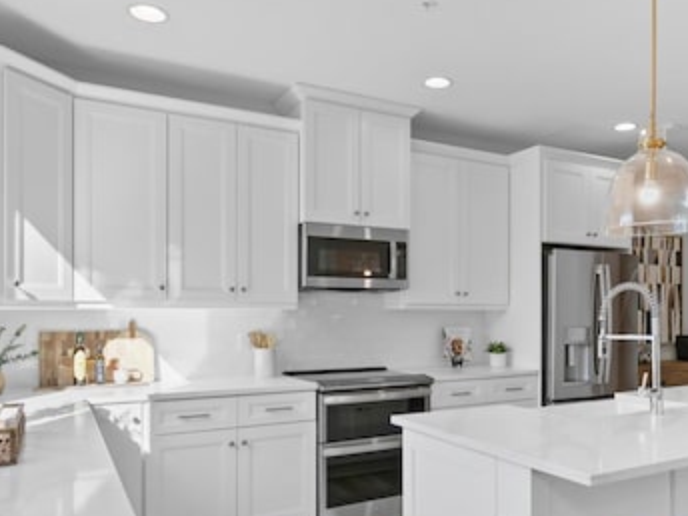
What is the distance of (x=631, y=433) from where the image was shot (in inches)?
78.0

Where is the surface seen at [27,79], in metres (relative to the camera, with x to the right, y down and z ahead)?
(-1.45, -0.83, 3.34)

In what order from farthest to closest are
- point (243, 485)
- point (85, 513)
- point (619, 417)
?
point (243, 485) → point (619, 417) → point (85, 513)

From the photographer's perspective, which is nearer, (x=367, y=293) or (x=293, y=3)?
(x=293, y=3)

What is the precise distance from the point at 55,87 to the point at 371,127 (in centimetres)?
171

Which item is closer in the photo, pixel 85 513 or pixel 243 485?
pixel 85 513

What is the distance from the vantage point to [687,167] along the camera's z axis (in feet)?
6.56

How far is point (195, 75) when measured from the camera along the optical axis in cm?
383

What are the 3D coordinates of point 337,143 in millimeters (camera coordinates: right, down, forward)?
(-22, -698, 4047)

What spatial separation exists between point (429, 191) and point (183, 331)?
183cm

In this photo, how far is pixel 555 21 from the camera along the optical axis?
286cm

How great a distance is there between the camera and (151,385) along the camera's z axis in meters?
3.71

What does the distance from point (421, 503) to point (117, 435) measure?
1682mm

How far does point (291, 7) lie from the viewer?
9.57 ft

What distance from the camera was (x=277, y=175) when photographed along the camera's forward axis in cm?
397

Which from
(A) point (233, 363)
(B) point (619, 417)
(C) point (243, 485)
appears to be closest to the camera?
(B) point (619, 417)

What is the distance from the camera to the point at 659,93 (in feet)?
12.0

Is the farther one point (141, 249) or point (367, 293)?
point (367, 293)

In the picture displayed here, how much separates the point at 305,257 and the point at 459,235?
1.21 metres

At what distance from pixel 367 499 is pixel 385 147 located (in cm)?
218

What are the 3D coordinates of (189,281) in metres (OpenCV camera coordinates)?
(-0.83, 0.14, 3.72)

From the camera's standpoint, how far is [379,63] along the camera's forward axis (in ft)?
11.4

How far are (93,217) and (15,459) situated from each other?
1.88 meters
